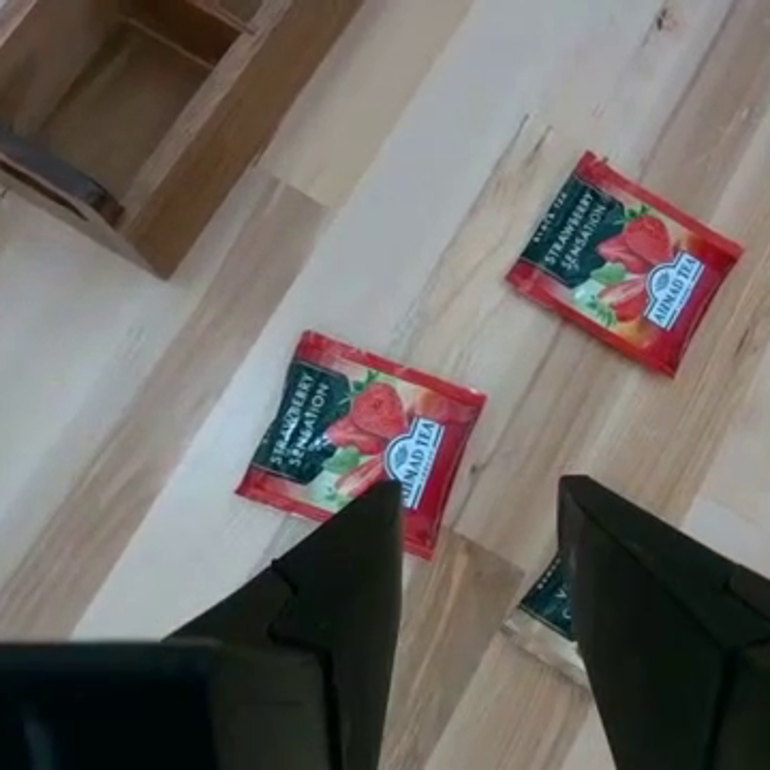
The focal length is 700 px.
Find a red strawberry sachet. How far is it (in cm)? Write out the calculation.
Pixel: (371, 424)
Edges: (276, 413), (454, 476)
Apparent size = √((454 - 276)² + (476 - 413)²) = 189 px
True size ≈ 6.9 cm
Depth = focal length · true size / apparent size = 700 · 6.9 / 189 = 25.6 cm
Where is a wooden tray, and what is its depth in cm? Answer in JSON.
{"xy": [114, 99], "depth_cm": 26.8}
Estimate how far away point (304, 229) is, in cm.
27.1
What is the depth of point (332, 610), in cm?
6.5
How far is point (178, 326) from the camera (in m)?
0.262
